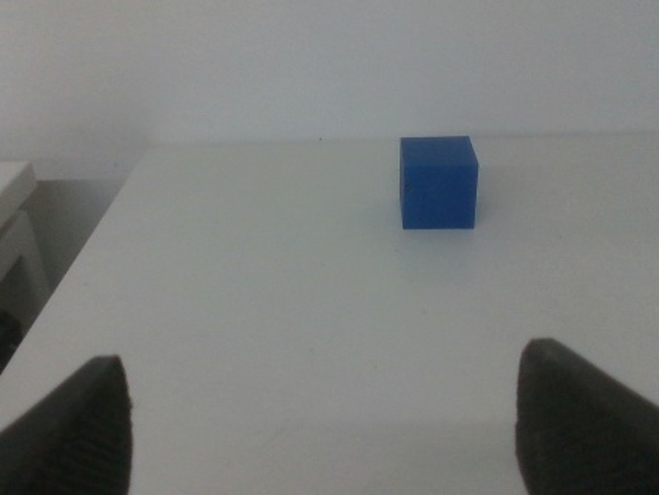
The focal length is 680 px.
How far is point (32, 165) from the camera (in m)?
0.664
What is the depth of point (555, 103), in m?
0.597
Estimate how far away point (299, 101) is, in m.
0.613
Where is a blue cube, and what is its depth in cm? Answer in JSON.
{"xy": [438, 157], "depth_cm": 45.9}
